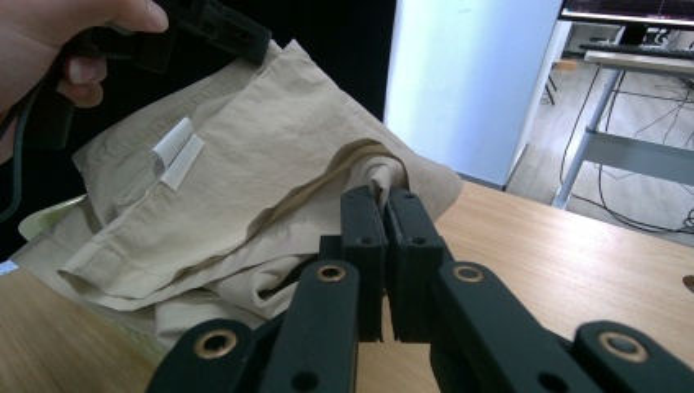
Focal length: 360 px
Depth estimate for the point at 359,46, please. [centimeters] 148.3 cm
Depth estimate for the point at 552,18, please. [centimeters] 144.3 cm
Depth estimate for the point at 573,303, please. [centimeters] 32.4 cm
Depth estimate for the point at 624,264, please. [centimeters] 38.2 cm
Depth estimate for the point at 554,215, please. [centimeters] 46.4 cm
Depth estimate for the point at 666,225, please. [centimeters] 172.9 cm
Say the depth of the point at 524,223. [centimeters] 44.0 cm
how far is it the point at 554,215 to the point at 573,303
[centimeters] 17.1 cm
